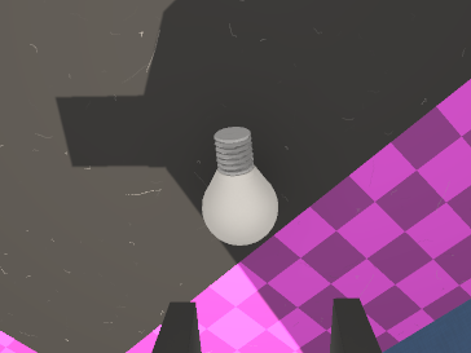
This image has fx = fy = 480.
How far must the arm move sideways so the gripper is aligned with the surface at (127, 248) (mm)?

left by 61

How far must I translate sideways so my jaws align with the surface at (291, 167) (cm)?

right by 1.3

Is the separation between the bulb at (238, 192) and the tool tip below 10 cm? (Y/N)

Y

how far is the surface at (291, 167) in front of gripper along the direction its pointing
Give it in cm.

9.9

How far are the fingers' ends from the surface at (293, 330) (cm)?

14.2

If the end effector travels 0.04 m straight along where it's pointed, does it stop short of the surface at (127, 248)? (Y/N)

Y

